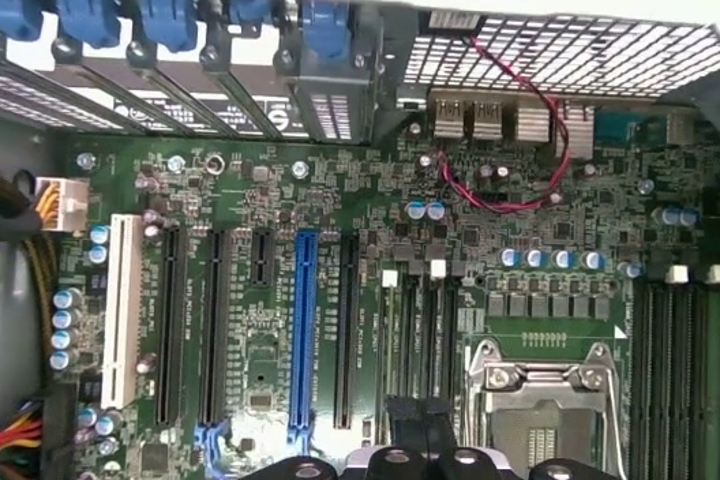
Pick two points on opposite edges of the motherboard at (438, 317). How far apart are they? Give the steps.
Real size ≈ 31.2 cm
Edge pixels: (68, 335), (714, 305)
Size in the image = sqrt((714 - 68)^2 + (335 - 305)^2) = 647 px
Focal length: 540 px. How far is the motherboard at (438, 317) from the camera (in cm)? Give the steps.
Depth = focal length * real size / size in the image = 540 * 31.2 / 647 = 26.0 cm
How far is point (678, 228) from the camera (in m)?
0.271
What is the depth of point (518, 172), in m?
0.266
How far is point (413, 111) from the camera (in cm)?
26.0
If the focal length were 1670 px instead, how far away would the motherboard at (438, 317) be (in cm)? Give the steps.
Depth = focal length * real size / size in the image = 1670 * 31.2 / 647 = 80.5 cm
